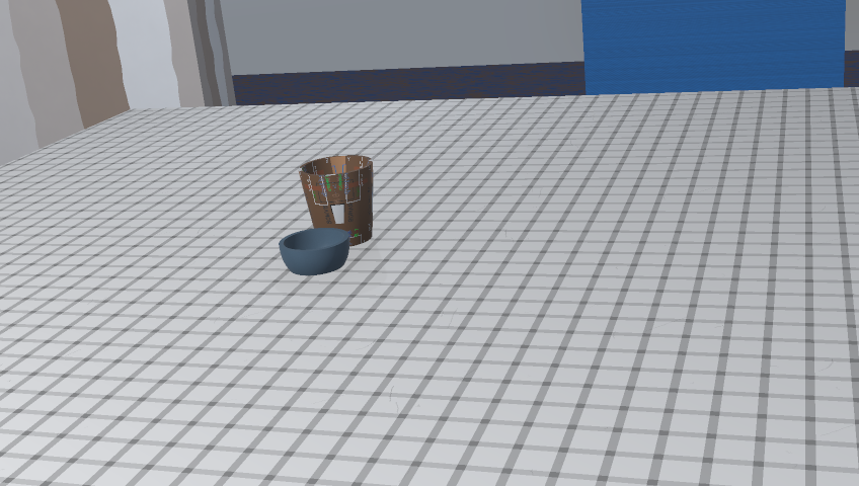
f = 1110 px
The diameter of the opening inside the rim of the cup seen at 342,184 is 5.2 centimetres.
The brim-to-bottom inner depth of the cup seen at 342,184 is 5.7 centimetres.
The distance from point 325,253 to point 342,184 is 6.4 centimetres.
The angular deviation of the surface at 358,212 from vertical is 7°.
